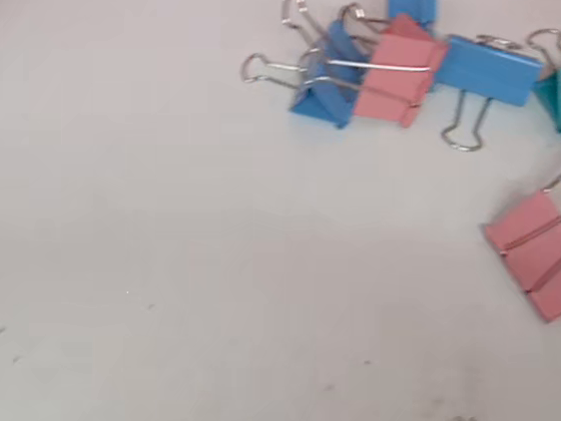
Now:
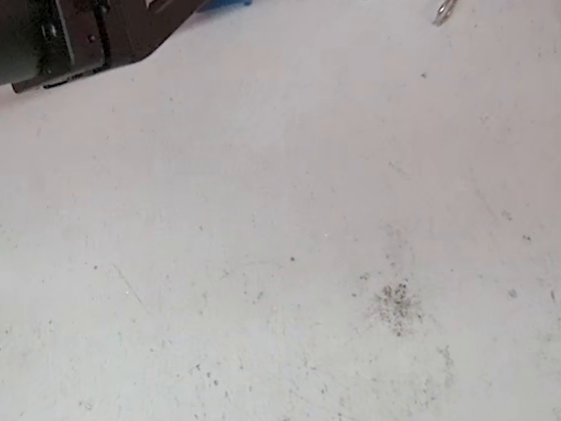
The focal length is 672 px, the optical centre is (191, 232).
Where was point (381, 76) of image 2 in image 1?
[471, 222]
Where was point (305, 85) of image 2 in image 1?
[399, 205]
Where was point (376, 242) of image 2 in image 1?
[452, 371]
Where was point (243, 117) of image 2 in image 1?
[333, 212]
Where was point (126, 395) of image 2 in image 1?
out of view
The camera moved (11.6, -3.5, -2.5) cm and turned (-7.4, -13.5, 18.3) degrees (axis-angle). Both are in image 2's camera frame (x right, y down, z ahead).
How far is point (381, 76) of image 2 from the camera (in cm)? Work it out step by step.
Match in image 1: (471, 222)
Lens distortion: small, but non-square pixels can throw off triangulation
Depth ≈ 33.0 cm
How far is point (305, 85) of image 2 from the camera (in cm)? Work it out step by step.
Match in image 1: (399, 205)
Lens distortion: small, but non-square pixels can throw off triangulation
Depth ≈ 34.6 cm
